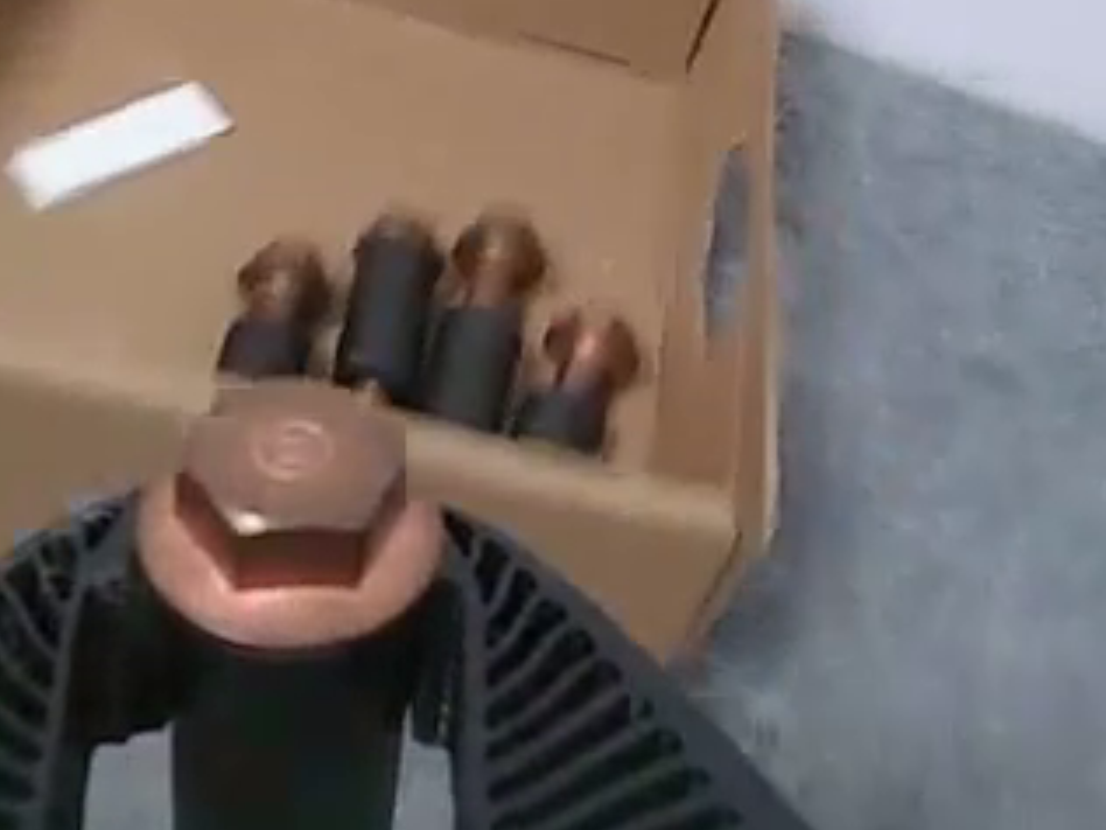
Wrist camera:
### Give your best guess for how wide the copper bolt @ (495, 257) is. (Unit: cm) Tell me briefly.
Roughly 2 cm.

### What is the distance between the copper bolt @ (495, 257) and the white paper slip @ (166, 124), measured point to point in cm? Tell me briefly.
I get 9 cm.

